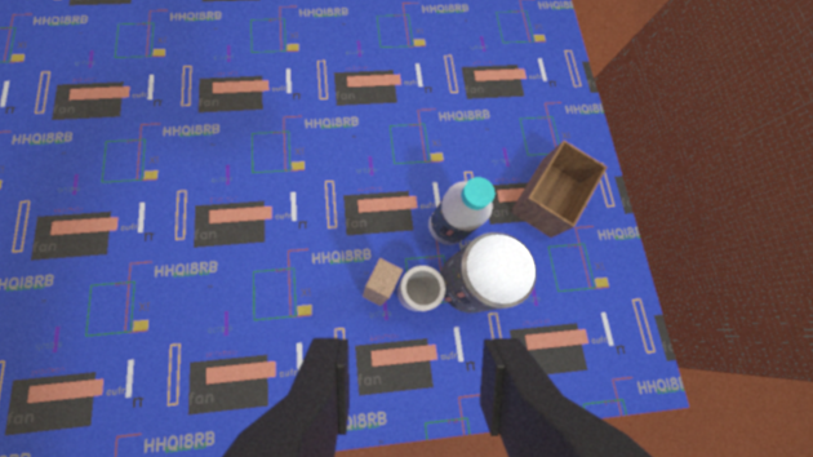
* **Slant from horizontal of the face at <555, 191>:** 0 deg
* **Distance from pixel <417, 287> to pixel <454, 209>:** 11.9 centimetres
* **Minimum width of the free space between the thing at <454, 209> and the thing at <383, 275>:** 8.0 centimetres
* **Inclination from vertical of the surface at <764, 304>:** 0 deg
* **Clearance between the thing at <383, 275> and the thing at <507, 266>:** 5.8 centimetres
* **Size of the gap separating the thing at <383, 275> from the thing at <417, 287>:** 0.7 centimetres
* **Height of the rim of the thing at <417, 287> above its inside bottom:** 5.7 centimetres
